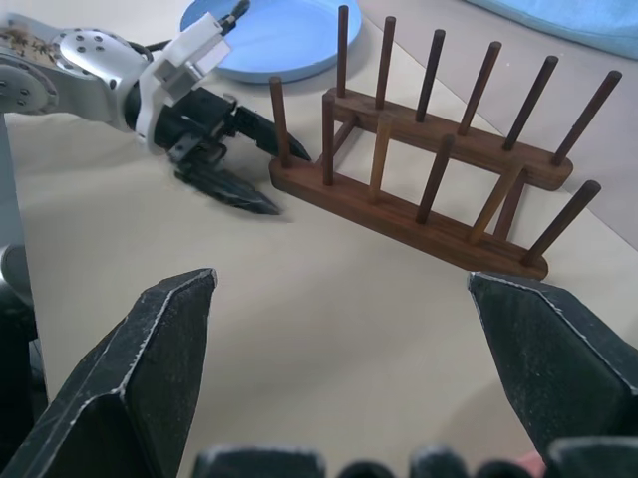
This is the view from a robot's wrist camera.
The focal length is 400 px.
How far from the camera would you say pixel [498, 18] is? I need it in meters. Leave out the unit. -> 0.475
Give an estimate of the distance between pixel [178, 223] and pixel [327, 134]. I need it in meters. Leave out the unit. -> 0.136
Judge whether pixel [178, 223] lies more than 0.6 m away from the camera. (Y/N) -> N.
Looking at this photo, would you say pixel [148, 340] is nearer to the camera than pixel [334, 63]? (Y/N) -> Y.
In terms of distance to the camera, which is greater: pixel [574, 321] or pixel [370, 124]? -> pixel [370, 124]
